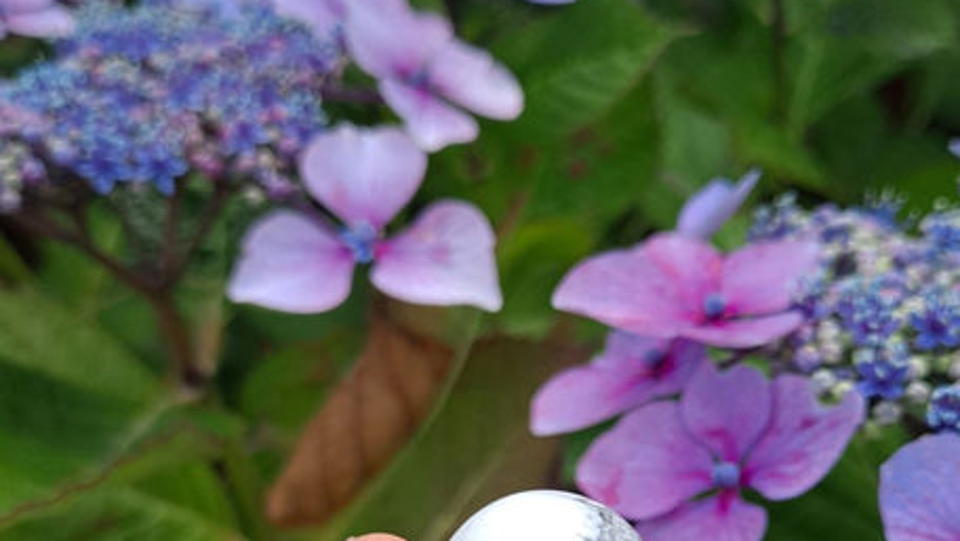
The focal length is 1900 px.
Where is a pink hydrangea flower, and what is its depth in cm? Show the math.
Location: (716, 462)
Edge pixels: (611, 506), (860, 398)
Size in the image = √((860 - 611)² + (506 - 398)²) = 271 px
Real size ≈ 4.0 cm
Depth = focal length · real size / size in the image = 1900 · 4.0 / 271 = 28.0 cm
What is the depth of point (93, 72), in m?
0.346
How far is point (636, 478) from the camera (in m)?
0.285
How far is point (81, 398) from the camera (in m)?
0.357
